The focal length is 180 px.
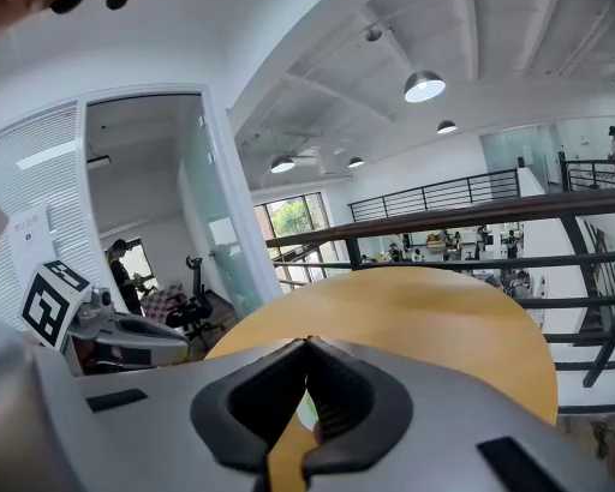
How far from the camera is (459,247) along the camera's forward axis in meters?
4.970

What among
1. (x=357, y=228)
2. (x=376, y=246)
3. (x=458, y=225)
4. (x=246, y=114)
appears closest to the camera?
(x=458, y=225)

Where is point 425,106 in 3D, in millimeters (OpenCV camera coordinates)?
(3501, -4177, 3996)

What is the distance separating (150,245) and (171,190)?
1.187 meters

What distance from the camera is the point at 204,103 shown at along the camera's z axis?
1123mm

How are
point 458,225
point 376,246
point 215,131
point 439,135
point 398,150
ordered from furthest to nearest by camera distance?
1. point 376,246
2. point 398,150
3. point 439,135
4. point 215,131
5. point 458,225

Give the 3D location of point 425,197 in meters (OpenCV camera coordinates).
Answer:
(3.923, -1.621, 5.271)

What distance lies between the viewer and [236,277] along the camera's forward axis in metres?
1.637

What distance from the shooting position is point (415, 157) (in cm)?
510.1

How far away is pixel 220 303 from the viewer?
3.163 metres

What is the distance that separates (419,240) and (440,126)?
3.749 m

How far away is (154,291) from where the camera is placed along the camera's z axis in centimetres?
204.7

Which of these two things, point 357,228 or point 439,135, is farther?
point 439,135

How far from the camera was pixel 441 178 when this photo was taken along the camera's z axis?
475.8cm

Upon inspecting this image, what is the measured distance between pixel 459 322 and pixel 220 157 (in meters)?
1.602

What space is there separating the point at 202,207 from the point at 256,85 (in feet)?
4.089

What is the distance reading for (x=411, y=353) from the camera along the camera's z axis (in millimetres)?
344

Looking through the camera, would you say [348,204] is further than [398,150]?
Yes

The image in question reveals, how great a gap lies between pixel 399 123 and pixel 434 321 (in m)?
6.604

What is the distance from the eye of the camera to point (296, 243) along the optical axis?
1.314m

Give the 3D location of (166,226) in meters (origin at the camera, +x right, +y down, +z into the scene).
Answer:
(-2.847, -0.399, 3.123)

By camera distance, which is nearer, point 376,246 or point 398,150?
point 398,150

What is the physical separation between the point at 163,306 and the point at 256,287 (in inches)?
66.33
